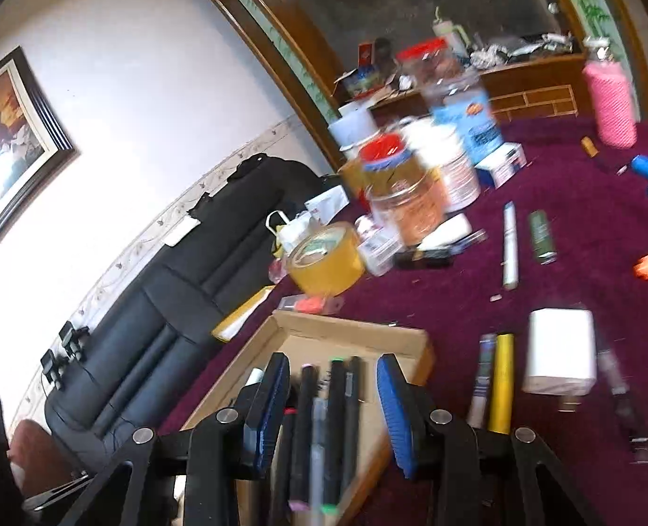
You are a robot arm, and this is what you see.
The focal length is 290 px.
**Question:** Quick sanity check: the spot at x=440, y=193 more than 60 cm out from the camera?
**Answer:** no

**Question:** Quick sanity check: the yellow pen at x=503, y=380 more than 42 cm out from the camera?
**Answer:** no

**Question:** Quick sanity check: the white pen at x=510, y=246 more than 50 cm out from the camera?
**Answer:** no

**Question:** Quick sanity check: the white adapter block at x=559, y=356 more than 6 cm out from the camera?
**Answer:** yes

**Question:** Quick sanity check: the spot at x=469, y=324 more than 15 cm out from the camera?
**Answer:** yes

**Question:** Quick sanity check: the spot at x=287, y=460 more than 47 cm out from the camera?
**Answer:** no

